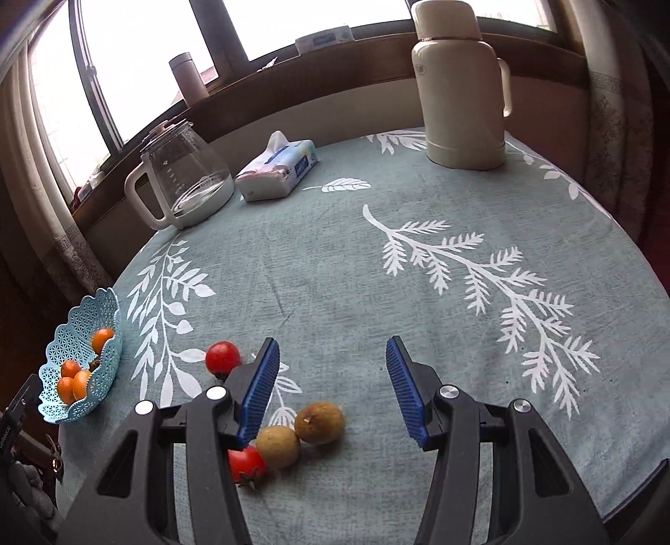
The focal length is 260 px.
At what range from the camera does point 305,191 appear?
365 millimetres

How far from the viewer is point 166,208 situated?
1.328ft

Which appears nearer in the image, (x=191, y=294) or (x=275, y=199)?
(x=191, y=294)

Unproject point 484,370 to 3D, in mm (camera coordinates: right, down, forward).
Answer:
(92, 57, 131)

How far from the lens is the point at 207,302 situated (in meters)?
0.257

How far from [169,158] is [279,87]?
0.294 meters

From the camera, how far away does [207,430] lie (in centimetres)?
5.7

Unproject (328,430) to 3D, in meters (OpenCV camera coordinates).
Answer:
(-0.002, 0.083, 0.122)

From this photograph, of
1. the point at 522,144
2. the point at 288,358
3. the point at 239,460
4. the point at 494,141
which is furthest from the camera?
the point at 522,144

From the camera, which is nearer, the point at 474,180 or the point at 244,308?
the point at 244,308

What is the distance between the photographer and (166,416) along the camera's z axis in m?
0.066

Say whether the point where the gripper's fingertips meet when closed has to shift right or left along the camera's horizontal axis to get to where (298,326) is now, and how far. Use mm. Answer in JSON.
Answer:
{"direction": "left", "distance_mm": 28}

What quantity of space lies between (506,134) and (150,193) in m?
0.938

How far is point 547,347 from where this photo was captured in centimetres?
12.1

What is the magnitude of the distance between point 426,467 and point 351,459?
43mm

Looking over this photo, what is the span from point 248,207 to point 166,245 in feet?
0.607

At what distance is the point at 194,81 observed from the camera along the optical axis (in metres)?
0.439

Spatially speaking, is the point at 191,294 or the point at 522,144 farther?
the point at 522,144

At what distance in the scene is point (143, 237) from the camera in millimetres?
724

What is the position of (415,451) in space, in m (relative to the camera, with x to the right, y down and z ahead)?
(0.045, 0.096, 0.113)

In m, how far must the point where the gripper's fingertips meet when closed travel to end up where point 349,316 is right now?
0.065

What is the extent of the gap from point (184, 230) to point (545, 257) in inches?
21.73

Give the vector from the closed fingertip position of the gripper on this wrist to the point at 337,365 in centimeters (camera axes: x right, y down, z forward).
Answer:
(0.2, 2.3, 3.8)

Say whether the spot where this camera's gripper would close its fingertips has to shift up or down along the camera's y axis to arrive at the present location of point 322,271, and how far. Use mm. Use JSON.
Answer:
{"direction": "up", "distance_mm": 42}

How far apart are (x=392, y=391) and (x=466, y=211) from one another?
0.626 ft

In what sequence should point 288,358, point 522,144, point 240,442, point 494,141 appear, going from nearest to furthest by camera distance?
point 240,442
point 288,358
point 494,141
point 522,144

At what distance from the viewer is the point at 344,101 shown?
485mm
